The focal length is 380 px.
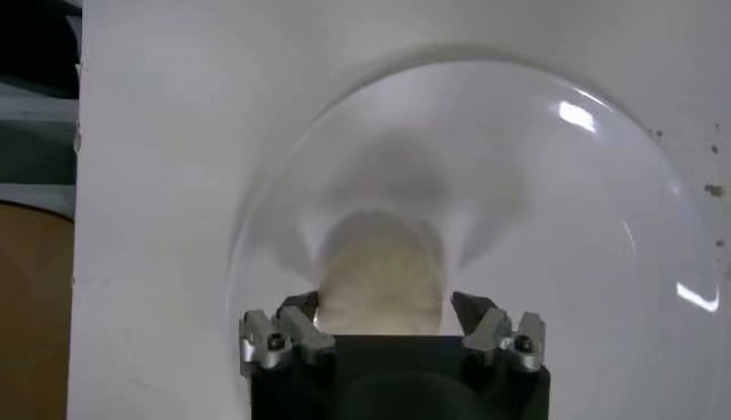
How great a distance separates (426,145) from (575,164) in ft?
0.34

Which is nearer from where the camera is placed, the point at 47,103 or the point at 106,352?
the point at 106,352

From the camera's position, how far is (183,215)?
244 mm

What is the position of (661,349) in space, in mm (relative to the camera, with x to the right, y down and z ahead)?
(206, 98, 262)

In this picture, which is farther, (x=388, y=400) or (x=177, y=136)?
(x=177, y=136)

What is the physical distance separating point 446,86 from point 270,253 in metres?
0.15

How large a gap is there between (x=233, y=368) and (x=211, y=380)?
0.053 feet

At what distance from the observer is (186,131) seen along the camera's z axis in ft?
0.81

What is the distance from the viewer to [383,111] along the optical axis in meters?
0.23

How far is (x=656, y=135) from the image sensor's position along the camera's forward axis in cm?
26.9

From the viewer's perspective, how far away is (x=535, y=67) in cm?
26.2

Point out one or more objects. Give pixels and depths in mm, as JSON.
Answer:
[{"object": "plate", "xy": [548, 194], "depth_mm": 255}]

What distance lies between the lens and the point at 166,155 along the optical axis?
0.24 m

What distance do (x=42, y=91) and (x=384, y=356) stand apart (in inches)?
34.03

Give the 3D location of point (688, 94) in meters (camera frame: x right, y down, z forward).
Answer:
(0.233, -0.086, 0.271)

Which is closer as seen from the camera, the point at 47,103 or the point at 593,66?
the point at 593,66

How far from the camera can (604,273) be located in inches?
10.25

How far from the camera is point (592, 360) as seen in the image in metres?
0.26
